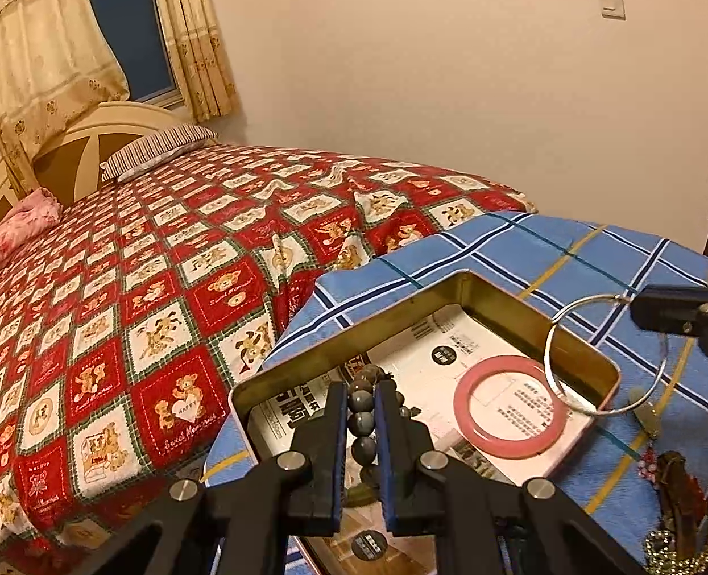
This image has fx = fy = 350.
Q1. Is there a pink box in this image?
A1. no

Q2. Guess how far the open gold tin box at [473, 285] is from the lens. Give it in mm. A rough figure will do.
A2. 265 mm, roughly.

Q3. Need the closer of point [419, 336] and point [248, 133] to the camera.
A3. The closer one is point [419, 336].

